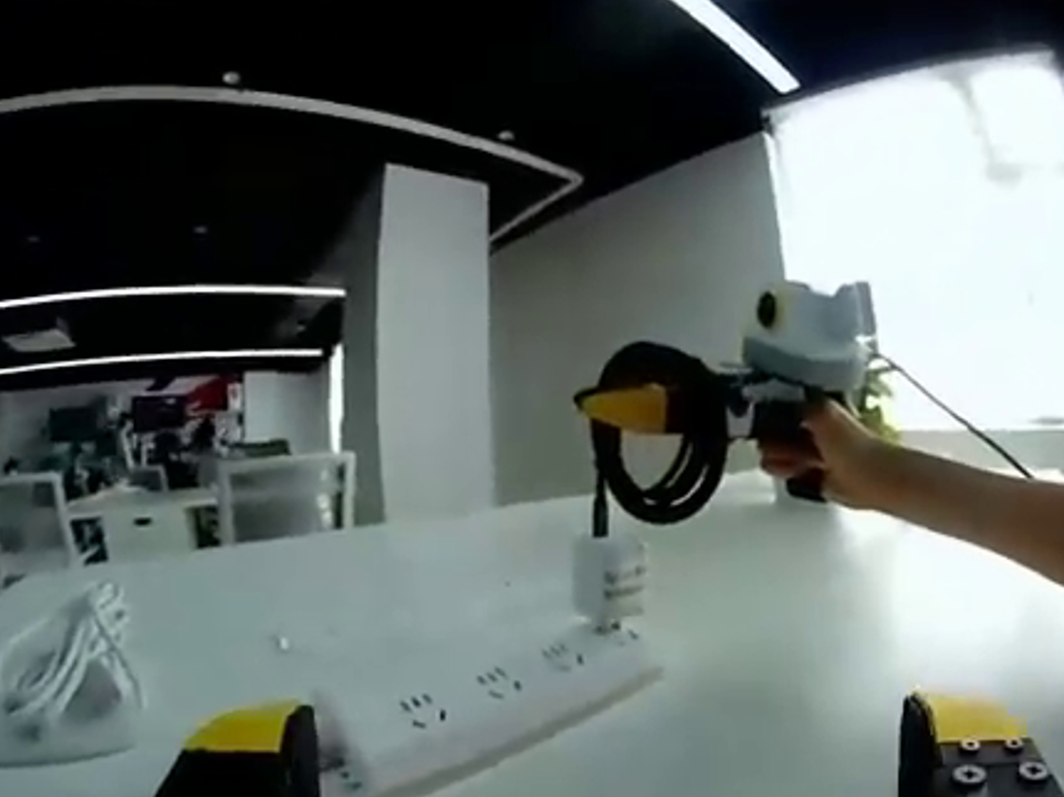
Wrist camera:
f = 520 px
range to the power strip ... 207 mm
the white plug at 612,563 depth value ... 295 mm
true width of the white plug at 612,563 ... 41 mm
